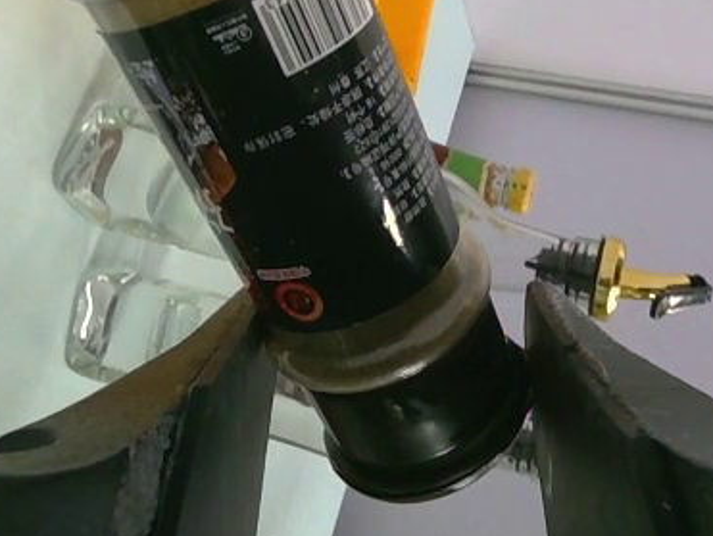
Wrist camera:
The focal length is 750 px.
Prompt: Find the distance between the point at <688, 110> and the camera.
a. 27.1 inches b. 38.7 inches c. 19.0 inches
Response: b

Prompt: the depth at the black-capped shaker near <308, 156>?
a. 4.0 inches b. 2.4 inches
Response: a

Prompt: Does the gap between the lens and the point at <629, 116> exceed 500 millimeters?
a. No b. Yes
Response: b

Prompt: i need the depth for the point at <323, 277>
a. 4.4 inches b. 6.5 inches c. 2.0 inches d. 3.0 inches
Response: a

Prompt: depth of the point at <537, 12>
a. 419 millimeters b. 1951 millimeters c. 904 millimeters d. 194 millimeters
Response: c

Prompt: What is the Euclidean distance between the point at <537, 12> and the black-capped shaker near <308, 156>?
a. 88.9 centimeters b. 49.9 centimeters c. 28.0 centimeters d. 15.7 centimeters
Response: a

